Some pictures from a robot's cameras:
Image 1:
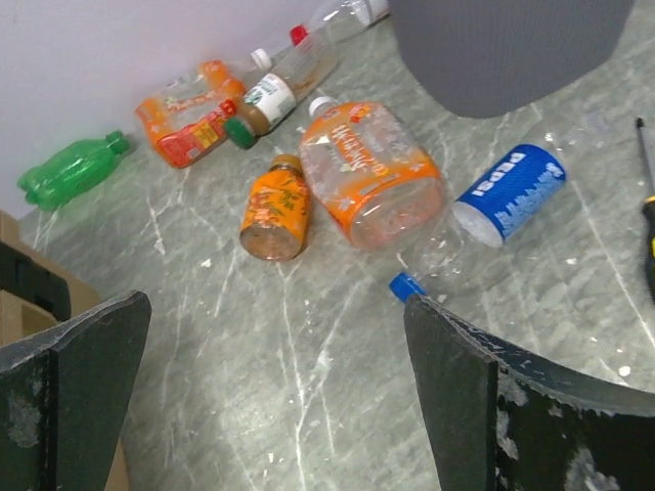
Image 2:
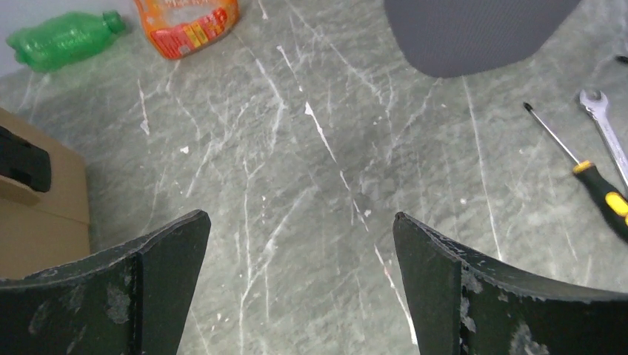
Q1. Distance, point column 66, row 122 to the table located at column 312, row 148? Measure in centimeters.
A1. 37.9

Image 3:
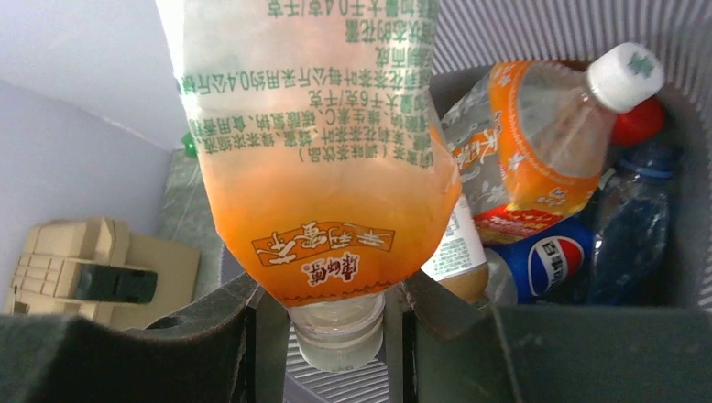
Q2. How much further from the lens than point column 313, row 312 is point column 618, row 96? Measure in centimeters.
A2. 9.8

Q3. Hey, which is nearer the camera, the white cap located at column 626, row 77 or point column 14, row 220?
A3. white cap located at column 626, row 77

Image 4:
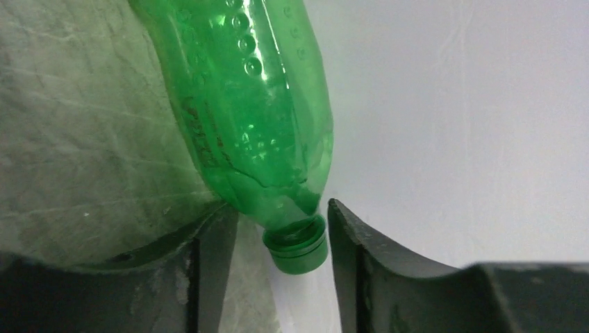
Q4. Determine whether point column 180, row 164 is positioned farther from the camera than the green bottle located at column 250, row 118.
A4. yes

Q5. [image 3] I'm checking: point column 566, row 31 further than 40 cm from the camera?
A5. no

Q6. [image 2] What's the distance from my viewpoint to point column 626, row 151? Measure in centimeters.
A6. 37.2

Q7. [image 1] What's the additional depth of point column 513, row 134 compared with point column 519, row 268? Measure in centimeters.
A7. 6.9

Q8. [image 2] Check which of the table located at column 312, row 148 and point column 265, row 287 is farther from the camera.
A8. table located at column 312, row 148

